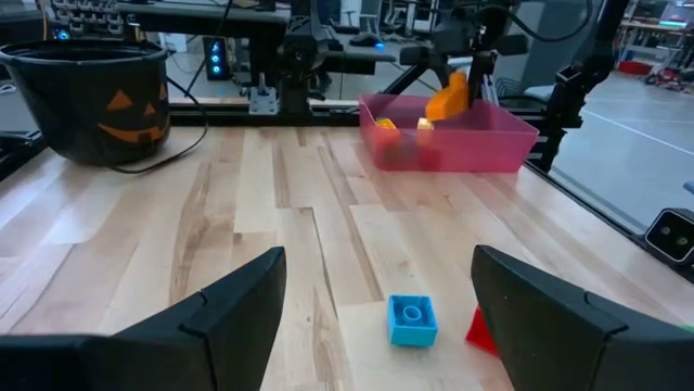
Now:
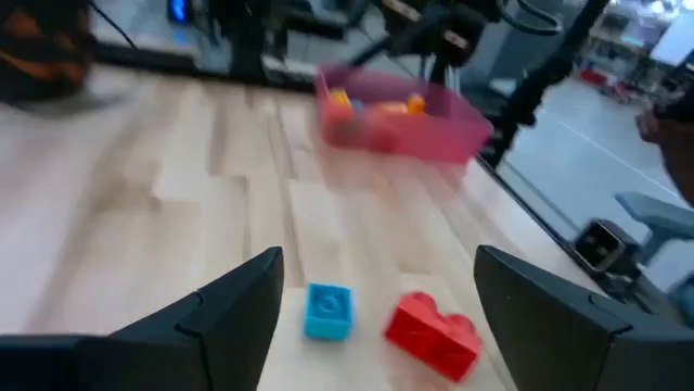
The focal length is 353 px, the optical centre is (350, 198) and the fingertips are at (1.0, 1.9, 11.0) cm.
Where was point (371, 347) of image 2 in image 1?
[456, 351]
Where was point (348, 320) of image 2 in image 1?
[433, 327]
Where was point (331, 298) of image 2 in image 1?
[413, 307]
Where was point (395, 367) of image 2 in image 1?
[482, 369]
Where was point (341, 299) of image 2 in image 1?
[422, 307]
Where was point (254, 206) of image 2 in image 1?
[323, 232]
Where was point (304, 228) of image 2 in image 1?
[371, 246]
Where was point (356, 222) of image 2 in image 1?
[420, 236]
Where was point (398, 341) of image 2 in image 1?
[481, 344]
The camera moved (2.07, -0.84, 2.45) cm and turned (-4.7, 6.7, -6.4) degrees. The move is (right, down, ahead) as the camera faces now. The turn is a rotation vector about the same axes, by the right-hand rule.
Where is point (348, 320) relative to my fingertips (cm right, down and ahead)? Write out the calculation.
In image 1: (433, 327)
Lens distortion: small
Corrected for the turn = (433, 327) rotated by (4.7, -6.7, 6.4) degrees = (376, 299)
Disparity in x = 376 - 348 = 28 px
Pixels from centre = 376 - 350 = 26 px
Depth = (focal length · move right - pixels from centre · move ahead) / disparity = (353 · 2.07 - 26 · 2.45) / 28 = (730.71 - 63.7) / 28 = 667.01 / 28 = 23.8 cm
Right of the camera = (x - centre x) · depth / focal length = (348 - 350) · 23.8 / 353 = -0.1 cm
Down from the camera = (y - centre y) · depth / focal length = (320 - 198) · 23.8 / 353 = 8.2 cm
Offset = (right, down, depth) - fingertips = (-0.1, 8.2, 23.8) - (1.0, 1.9, 11.0) = (-1.1, 6.3, 12.8) cm
Would the fingertips close on that exact spot? no
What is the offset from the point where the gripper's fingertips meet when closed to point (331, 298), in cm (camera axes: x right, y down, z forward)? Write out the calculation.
In image 1: (413, 307)
Lens distortion: small
Corrected for the turn = (413, 307) rotated by (4.7, -6.7, 6.4) degrees = (360, 279)
Disparity in x = 360 - 331 = 29 px
Pixels from centre = 360 - 350 = 10 px
Depth = (focal length · move right - pixels from centre · move ahead) / disparity = (353 · 2.07 - 10 · 2.45) / 29 = (730.71 - 24.5) / 29 = 706.21 / 29 = 24.4 cm
Right of the camera = (x - centre x) · depth / focal length = (331 - 350) · 24.4 / 353 = -1.3 cm
Down from the camera = (y - centre y) · depth / focal length = (298 - 198) · 24.4 / 353 = 6.9 cm
Offset = (right, down, depth) - fingertips = (-1.3, 6.9, 24.4) - (1.0, 1.9, 11.0) = (-2.3, 5.0, 13.4) cm
Would the fingertips close on that exact spot? no
